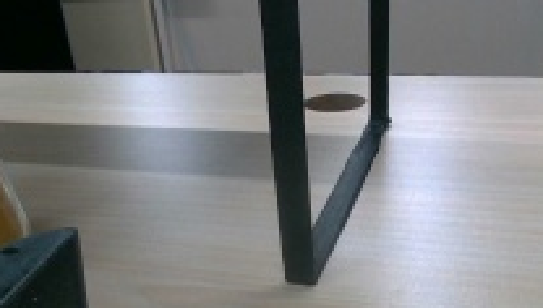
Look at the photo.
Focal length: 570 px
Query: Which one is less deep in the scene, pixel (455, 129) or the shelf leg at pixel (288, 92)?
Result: I'd say the shelf leg at pixel (288, 92).
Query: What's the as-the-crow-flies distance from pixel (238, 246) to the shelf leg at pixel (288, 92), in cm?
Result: Best guess: 10.6 centimetres.
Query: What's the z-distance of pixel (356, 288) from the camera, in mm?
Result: 271 millimetres.
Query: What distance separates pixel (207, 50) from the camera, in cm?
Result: Approximately 174.3 centimetres.
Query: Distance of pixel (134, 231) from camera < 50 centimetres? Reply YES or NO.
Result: YES
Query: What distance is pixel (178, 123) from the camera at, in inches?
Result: It's 20.7 inches away.
